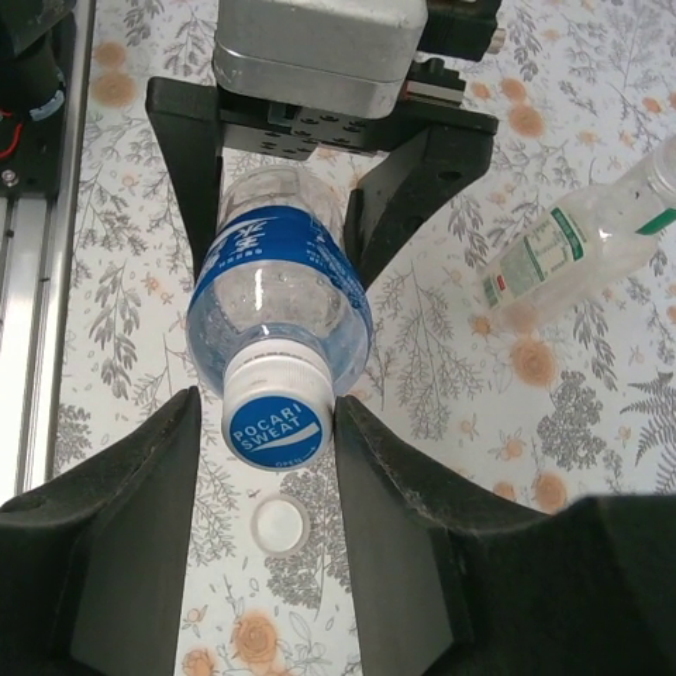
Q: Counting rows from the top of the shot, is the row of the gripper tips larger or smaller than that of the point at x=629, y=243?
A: The row number is larger for the gripper tips.
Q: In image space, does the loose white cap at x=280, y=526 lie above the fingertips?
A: No.
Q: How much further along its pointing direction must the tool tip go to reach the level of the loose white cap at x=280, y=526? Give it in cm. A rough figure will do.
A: 7 cm more.
